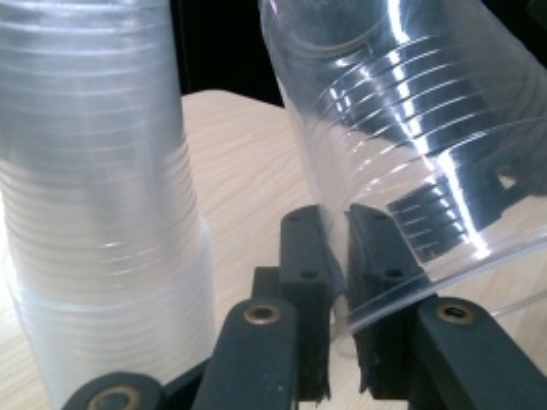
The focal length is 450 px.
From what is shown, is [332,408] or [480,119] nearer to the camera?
[480,119]

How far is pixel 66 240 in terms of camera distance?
13.2cm

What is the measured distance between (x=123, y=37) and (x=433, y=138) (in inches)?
3.37

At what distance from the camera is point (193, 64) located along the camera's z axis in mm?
1431

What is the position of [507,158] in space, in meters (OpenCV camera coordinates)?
(0.042, -0.008, 0.078)

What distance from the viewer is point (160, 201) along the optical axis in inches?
5.60

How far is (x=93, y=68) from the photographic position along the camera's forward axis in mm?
119

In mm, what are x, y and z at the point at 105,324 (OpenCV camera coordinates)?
(-53, 38, 143)

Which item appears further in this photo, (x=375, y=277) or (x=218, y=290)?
(x=218, y=290)

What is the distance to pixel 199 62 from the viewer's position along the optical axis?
1417mm

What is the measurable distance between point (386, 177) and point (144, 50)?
79mm

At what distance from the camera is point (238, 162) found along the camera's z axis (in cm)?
45.1

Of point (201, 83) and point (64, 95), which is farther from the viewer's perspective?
point (201, 83)

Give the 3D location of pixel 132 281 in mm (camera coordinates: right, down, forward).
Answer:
(-44, 24, 141)

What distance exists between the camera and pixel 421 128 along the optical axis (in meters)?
0.087

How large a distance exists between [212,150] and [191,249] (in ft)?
1.070

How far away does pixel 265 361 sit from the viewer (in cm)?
6.0

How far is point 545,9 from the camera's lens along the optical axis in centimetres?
17.7

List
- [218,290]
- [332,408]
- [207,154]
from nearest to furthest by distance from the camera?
[332,408], [218,290], [207,154]

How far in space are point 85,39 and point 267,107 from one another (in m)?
0.503

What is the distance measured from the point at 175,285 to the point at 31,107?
70 mm

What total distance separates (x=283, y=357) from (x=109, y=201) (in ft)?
0.294

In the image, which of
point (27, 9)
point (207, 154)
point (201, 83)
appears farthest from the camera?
point (201, 83)
